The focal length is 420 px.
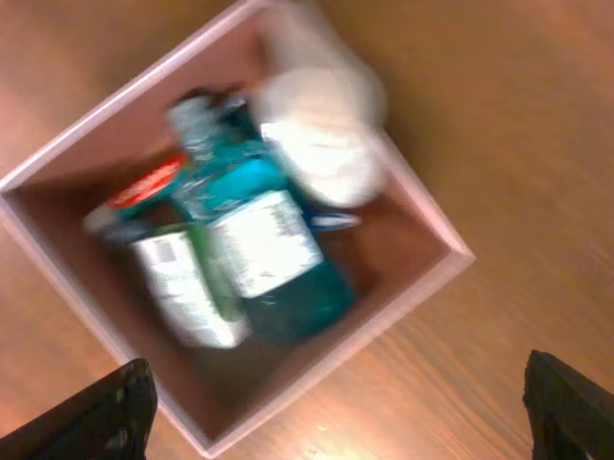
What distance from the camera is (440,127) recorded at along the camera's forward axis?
12.99 inches

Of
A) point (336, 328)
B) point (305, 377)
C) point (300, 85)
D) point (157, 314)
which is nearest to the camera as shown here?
point (300, 85)

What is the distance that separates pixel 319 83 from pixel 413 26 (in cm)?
16.3

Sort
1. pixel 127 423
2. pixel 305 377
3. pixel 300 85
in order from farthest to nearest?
1. pixel 305 377
2. pixel 300 85
3. pixel 127 423

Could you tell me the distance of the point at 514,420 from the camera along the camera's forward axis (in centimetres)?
33.4

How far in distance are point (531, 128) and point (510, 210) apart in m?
0.070

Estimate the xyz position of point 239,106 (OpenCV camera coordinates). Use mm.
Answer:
(-50, -91, 311)

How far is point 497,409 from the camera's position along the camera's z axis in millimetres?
334

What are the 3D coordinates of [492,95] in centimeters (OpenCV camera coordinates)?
(15.2, -11.0, 33.2)

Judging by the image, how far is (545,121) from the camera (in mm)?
334

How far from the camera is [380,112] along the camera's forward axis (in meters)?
0.328

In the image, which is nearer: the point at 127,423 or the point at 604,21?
the point at 127,423

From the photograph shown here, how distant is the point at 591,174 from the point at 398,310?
0.747 feet

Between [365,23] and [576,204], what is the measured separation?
228 millimetres

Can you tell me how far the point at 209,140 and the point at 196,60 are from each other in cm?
5.1

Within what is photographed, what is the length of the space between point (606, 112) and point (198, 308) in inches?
14.22

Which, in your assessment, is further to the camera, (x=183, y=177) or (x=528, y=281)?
(x=528, y=281)

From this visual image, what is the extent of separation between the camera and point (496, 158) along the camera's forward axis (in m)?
0.332

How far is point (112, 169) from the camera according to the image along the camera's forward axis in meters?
0.307

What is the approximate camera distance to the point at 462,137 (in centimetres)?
33.1

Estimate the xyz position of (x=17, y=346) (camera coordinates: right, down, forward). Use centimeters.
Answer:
(-22.0, 8.9, 32.3)

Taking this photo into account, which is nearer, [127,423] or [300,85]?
[127,423]

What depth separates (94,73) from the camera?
32.1 cm
